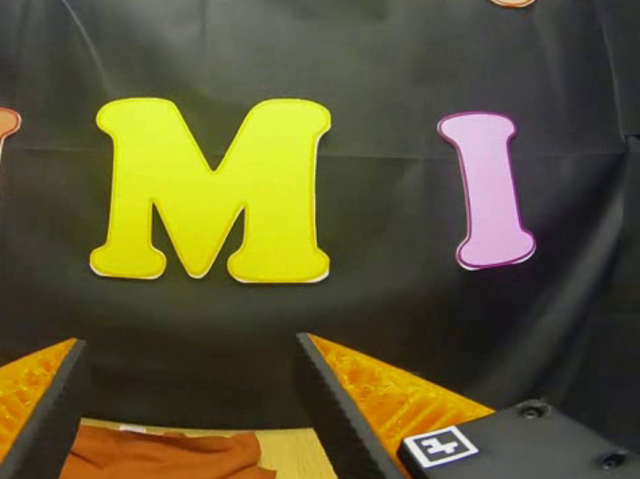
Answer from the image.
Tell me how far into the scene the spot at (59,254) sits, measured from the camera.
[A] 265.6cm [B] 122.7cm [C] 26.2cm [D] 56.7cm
D
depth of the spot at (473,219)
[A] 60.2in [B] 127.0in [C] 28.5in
C
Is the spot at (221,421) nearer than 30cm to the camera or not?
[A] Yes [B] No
B
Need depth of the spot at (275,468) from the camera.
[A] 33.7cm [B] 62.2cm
B
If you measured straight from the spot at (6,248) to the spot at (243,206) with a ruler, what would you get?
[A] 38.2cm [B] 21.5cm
A
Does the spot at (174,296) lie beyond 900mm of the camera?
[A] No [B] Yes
A
